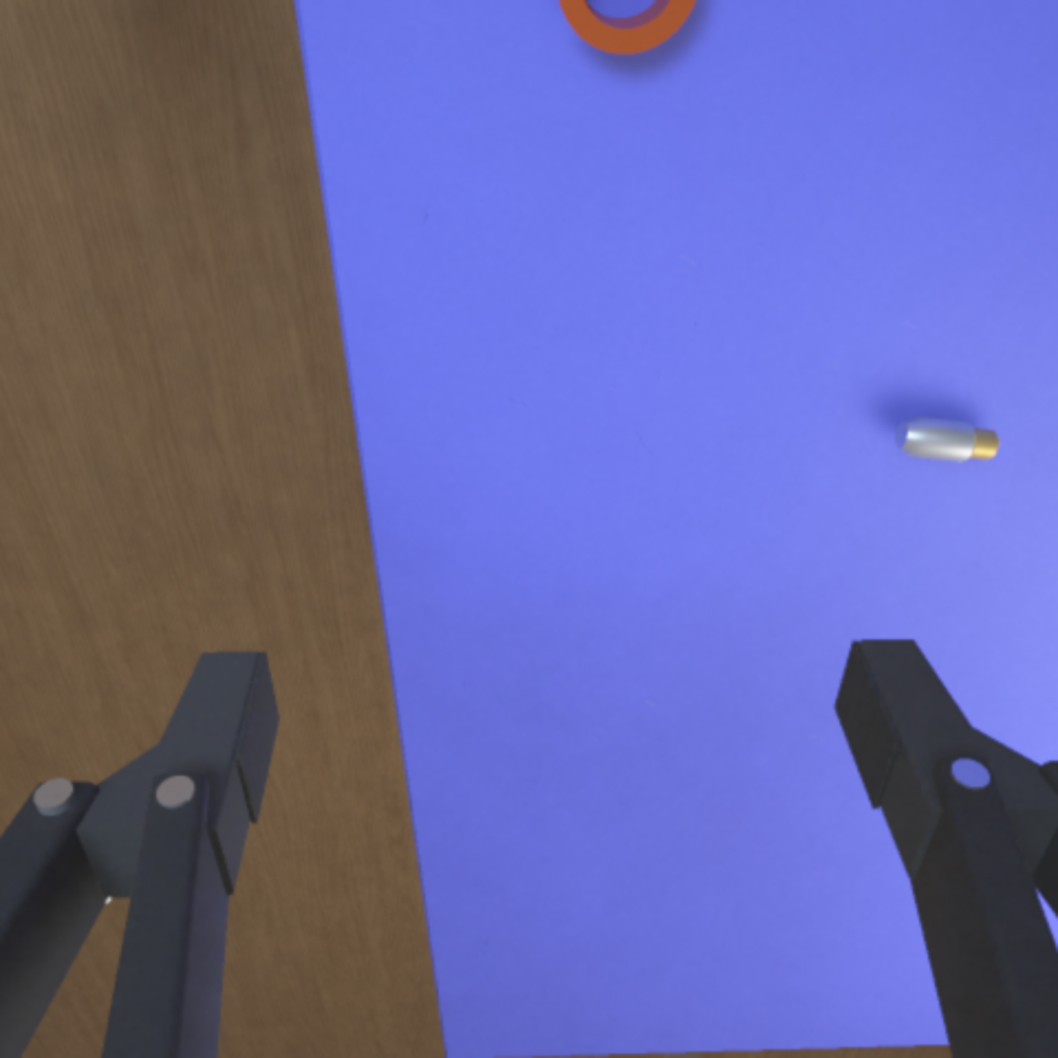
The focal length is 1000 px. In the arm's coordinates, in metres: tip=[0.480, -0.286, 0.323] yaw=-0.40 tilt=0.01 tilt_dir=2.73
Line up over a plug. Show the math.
Plug: pixel (946, 439)
Going straight down, the gripper lands at: (521, 152)
Error right in the picture ≈ 0.185 m
Error up in the picture ≈ -0.116 m
Picture right, in the arm's axes = (cos(yaw), sin(yaw)) = (cos(-0.40), sin(-0.40)) = (0.921, -0.389)
Picture up, in the arm's axes = (-sin(yaw), cos(yaw)) = (0.389, 0.921)
Move = error right × picture right + error up × picture up = 0.185 × (0.921, -0.389) + (-0.116) × (0.389, 0.921) = (0.125, -0.179) m
Target = tip + move = (0.480, -0.286) + (0.125, -0.179) = (0.605, -0.465) m
Distance to move = √(0.125² + (-0.179)²) = 0.218 m
Already lined up (within 0.02 m)? 0.218 ≥ 0.02, so no
